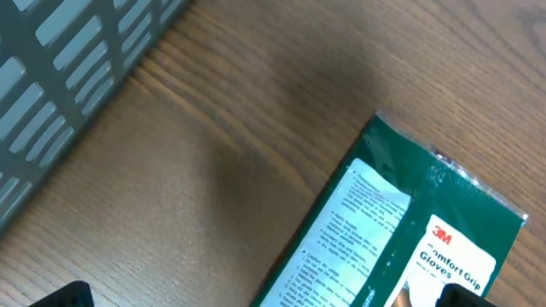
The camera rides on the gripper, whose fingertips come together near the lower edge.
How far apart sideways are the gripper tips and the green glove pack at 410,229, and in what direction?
Right 11 cm.

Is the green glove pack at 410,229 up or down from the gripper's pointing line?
Down.

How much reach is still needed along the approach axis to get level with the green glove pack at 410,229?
16 cm.

